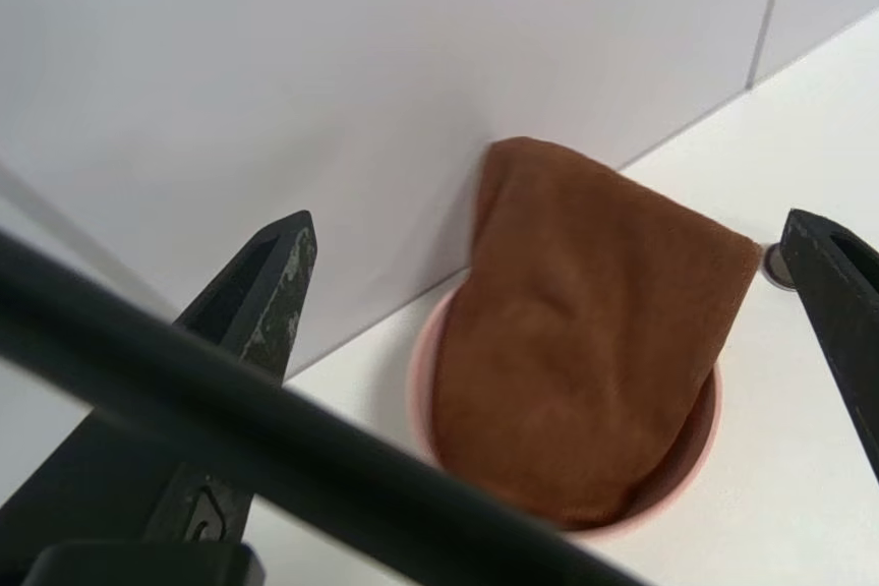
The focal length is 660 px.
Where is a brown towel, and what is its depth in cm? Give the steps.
Location: (603, 289)
Edges: (458, 291), (696, 395)
Size in pixels = √((696 - 458)² + (395 - 291)²) = 260 px
Real size ≈ 13.2 cm
Depth = focal length · real size / size in pixels = 660 · 13.2 / 260 = 33.5 cm
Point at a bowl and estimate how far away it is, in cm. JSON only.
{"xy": [676, 472], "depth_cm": 30.6}
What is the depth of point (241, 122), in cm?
27.2
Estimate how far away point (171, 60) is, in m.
0.237
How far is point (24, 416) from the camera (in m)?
0.318
